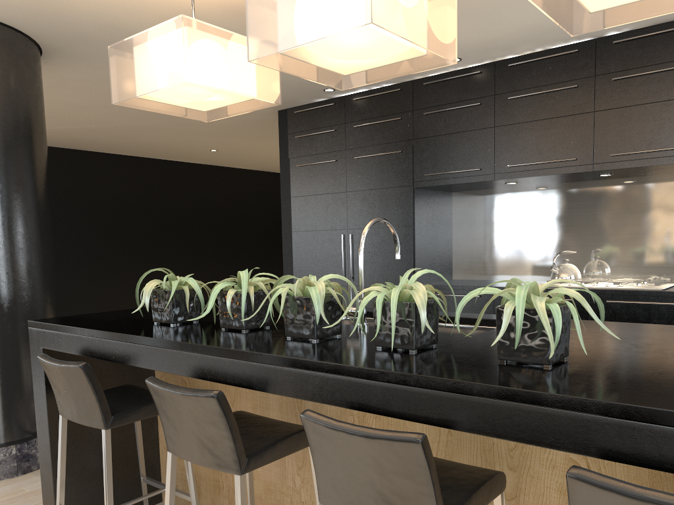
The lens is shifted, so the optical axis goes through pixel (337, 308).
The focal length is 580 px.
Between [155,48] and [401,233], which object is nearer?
[155,48]

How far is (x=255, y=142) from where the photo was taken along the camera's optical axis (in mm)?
7549

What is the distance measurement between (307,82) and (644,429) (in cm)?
437

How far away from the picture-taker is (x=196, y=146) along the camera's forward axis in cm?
779

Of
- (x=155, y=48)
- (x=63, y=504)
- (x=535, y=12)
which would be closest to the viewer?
(x=155, y=48)

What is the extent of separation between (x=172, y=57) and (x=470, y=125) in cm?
281

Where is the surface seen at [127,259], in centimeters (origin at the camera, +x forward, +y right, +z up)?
(839, -303, 70)

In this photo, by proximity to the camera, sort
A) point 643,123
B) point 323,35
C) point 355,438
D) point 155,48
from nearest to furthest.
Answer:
point 355,438 → point 323,35 → point 155,48 → point 643,123

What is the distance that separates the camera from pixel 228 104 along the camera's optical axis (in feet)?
9.18

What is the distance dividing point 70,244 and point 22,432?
15.4 ft

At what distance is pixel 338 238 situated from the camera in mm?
5457

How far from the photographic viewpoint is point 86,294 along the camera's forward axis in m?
7.93

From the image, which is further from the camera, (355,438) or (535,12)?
(535,12)

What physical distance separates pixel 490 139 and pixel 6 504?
4.02 m

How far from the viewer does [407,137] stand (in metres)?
4.89

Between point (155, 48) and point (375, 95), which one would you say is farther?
point (375, 95)

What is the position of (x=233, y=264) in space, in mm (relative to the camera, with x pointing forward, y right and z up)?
(9958, -1765, 746)

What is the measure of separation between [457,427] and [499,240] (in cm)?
411

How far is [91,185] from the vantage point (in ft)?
26.0

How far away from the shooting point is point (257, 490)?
270 centimetres

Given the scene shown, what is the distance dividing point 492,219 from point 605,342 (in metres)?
3.59

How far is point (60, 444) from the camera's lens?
2.53 metres

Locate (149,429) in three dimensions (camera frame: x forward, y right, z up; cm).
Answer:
(311, -100, -65)
